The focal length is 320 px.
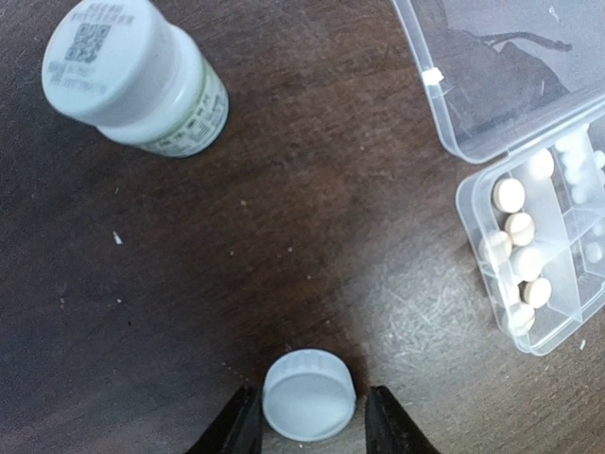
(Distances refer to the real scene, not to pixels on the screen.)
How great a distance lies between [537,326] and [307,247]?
0.286 feet

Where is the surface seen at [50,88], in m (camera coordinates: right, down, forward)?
(-0.047, -0.027, 0.040)

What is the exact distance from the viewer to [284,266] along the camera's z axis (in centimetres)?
9.5

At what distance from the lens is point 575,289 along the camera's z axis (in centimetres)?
8.1

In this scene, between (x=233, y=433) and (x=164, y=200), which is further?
(x=164, y=200)

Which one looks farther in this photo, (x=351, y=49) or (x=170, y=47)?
(x=351, y=49)

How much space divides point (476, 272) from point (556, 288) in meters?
0.032

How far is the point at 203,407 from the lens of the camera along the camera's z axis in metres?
0.100

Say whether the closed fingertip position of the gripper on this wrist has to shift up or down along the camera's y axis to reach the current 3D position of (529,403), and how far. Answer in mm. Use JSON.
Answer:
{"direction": "down", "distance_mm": 21}

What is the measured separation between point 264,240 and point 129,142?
4.8 centimetres

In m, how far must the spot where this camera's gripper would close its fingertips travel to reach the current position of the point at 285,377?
0.016

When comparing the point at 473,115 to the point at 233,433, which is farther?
the point at 473,115

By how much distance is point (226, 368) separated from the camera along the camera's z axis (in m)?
0.098

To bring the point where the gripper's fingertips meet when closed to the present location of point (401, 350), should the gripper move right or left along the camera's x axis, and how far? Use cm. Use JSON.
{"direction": "right", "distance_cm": 2.9}

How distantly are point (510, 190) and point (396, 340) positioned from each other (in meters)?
0.063

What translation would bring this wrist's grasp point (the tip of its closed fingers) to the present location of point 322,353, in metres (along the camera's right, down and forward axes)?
(0.003, -0.016, 0.004)

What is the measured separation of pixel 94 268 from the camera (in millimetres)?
93

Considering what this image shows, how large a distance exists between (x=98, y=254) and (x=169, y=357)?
0.043 m

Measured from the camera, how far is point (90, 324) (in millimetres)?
95

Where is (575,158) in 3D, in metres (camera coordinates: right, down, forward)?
(0.101, -0.030, 0.090)

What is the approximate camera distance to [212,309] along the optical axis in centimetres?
9.6

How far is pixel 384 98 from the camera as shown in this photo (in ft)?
0.297

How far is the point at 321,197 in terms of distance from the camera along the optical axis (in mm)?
93

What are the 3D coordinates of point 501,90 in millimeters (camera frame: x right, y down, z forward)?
(67, -51, 90)

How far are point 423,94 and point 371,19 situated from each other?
31 millimetres
